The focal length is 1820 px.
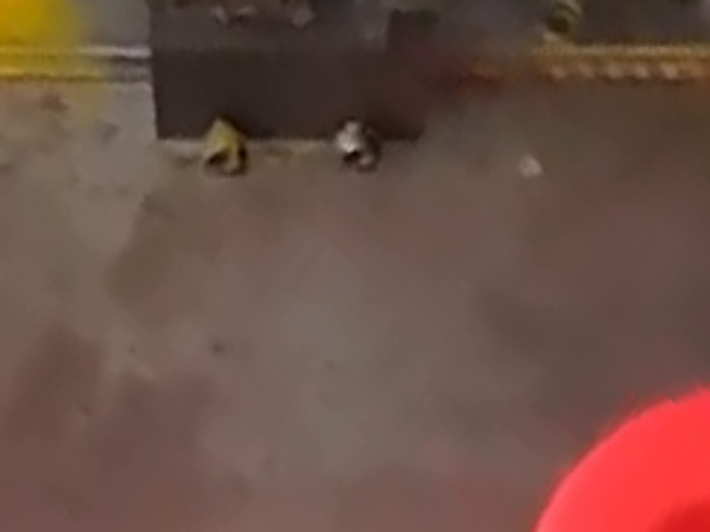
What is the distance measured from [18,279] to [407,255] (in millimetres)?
72

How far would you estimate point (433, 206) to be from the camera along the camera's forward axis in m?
0.346

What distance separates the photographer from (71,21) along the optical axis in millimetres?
341

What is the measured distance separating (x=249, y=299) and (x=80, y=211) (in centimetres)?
3.5

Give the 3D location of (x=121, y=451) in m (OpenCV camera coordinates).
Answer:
(-0.042, 0.033, 0.327)

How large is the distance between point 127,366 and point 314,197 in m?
0.048

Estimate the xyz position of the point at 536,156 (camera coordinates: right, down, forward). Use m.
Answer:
(0.035, -0.021, 0.350)

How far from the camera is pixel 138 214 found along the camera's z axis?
341mm

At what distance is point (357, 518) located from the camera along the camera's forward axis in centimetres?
32.8

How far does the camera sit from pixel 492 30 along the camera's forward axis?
0.348 metres

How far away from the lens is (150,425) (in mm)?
329

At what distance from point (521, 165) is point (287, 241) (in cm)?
4.8

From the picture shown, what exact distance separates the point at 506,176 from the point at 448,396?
45 millimetres

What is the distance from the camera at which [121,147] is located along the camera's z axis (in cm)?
34.3

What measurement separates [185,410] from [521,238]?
2.82 inches

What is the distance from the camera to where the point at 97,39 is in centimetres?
34.1

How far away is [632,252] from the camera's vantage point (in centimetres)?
34.9

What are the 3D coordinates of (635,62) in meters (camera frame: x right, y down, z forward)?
(0.054, -0.039, 0.355)
